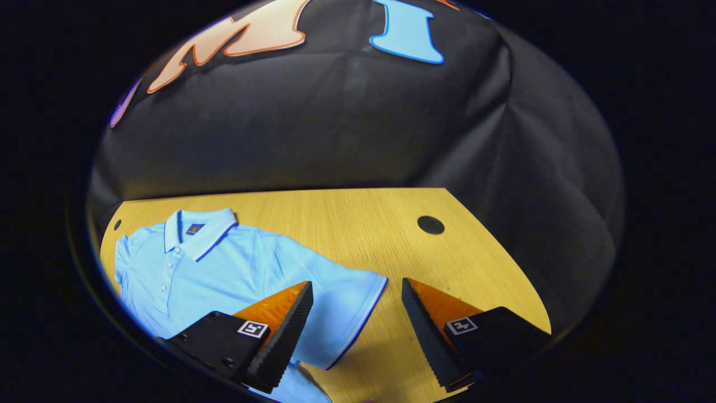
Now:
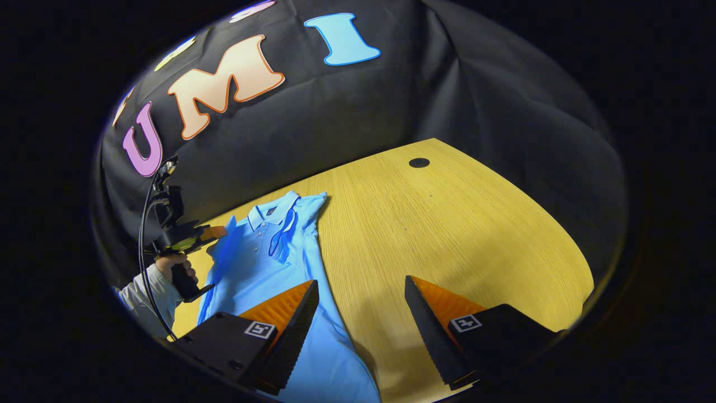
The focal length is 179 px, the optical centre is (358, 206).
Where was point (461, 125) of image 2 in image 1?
[473, 179]
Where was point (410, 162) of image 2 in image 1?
[419, 221]
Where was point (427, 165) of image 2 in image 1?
[441, 232]
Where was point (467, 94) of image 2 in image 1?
[495, 147]
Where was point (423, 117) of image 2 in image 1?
[440, 158]
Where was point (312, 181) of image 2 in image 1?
[270, 201]
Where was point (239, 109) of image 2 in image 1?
[219, 66]
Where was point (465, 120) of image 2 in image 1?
[480, 175]
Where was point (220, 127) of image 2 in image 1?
[185, 83]
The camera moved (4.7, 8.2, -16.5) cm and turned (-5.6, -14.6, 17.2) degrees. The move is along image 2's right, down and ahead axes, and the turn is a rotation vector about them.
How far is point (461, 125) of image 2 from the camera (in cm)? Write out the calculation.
In image 1: (473, 179)
Lens distortion: too large to triangulate
Depth by eye ≈ 54.0 cm
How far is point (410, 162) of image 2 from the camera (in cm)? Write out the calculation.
In image 1: (419, 221)
Lens distortion: too large to triangulate
Depth by eye ≈ 43.5 cm
